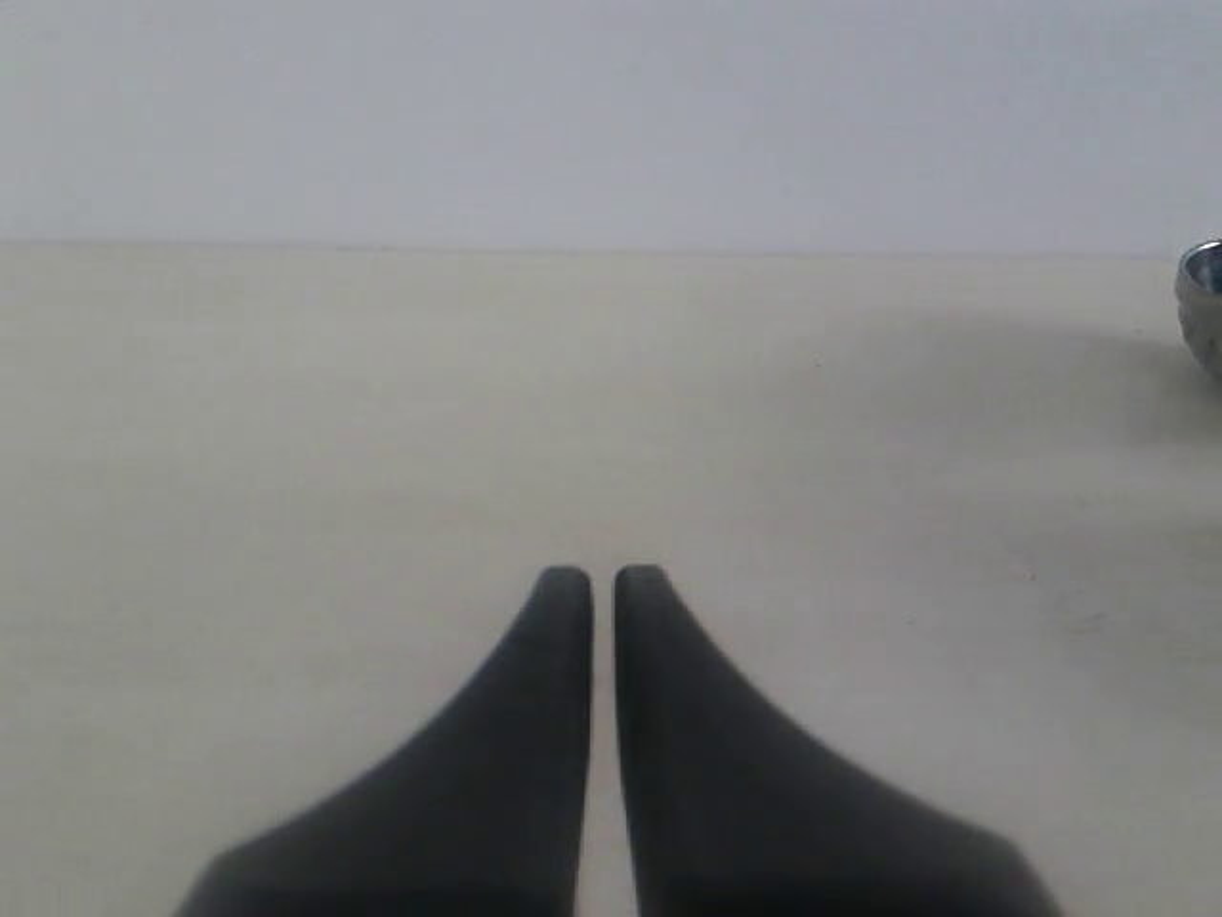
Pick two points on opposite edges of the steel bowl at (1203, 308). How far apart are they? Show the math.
Physical span ≈ 6.5 cm
Edges: (1198, 245), (1198, 362)
Span in pixels = 362 - 245 = 117 px
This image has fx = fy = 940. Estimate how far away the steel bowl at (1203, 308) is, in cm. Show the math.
Depth = focal length × physical span / span in pixels = 940 × 6.5 / 117 = 52.2 cm
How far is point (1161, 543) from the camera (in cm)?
41.1
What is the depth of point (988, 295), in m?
0.63
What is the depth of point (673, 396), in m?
0.51
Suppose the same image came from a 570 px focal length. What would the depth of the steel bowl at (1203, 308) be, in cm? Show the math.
Depth = focal length × physical span / span in pixels = 570 × 6.5 / 117 = 31.7 cm
